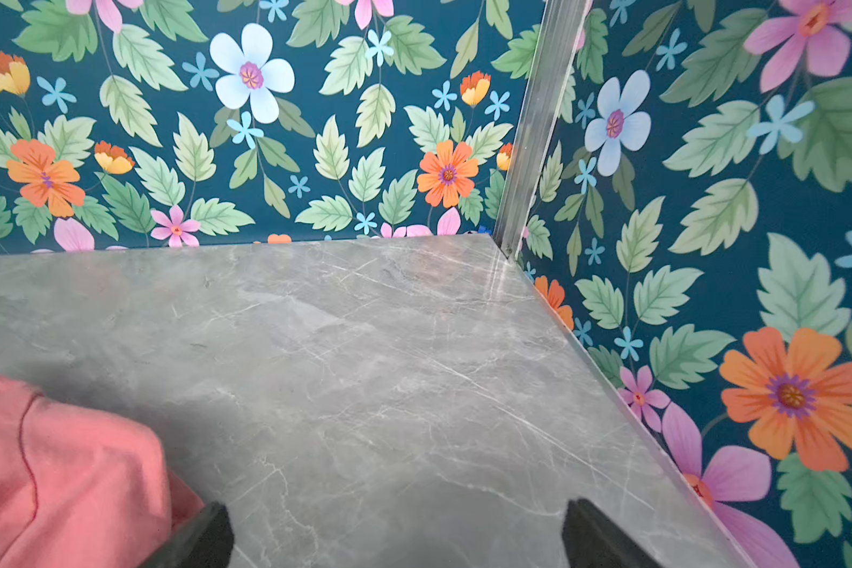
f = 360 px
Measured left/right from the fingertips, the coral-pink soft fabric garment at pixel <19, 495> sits 17.5 centimetres to the left.
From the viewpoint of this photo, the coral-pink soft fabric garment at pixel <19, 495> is 17.0 centimetres away.
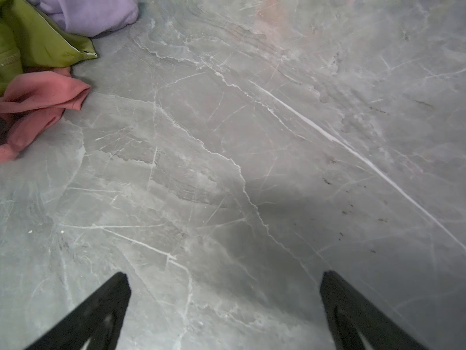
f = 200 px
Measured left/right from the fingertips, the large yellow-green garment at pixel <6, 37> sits 28.1 centimetres to the left.
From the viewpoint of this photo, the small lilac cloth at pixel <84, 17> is 29.0 centimetres away.
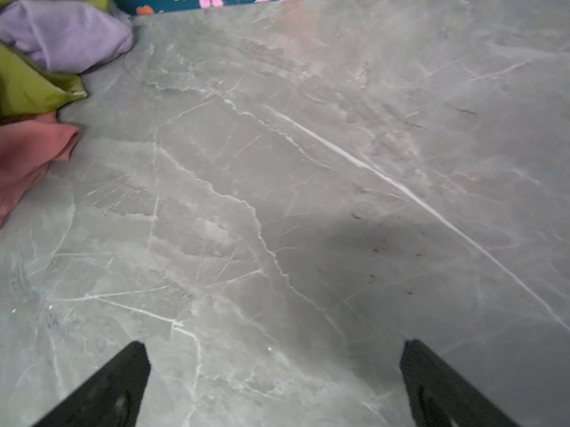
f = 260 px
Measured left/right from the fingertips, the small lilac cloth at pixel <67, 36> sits 25.0 centimetres to the left.
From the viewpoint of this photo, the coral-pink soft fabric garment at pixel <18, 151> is 27.9 centimetres away.
